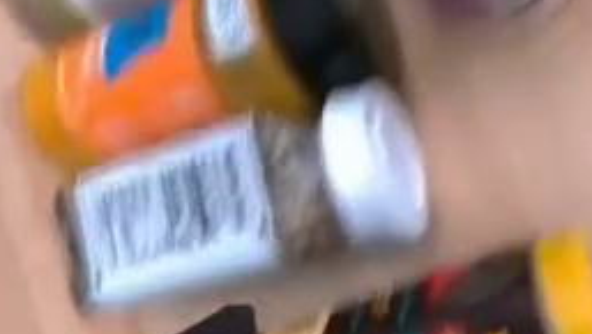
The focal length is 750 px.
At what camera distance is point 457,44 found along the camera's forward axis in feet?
0.75

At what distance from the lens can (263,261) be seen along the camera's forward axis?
0.21 m

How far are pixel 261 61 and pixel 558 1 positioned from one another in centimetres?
8.6

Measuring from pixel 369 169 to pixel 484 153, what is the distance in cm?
4.7

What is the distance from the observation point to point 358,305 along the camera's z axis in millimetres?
200

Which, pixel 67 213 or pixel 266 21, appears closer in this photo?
pixel 266 21

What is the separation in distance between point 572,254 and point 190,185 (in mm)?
108

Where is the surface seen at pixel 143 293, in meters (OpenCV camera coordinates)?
(-0.044, 0.038, 0.228)

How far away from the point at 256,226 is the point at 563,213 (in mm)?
88

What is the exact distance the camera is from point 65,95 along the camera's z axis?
0.24m

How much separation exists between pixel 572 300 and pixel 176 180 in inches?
4.54

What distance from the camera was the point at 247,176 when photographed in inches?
8.25

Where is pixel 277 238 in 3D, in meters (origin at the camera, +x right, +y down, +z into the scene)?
(-0.004, 0.020, 0.206)

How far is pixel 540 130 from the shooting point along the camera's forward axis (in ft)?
0.70

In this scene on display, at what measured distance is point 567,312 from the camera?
6.38 inches

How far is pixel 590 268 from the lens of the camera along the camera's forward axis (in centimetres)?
16.5

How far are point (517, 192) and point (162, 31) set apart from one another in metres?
0.11

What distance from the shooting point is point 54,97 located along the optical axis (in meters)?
0.24

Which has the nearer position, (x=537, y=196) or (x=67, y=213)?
(x=537, y=196)

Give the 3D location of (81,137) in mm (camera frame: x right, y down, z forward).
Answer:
(-63, -9, 236)
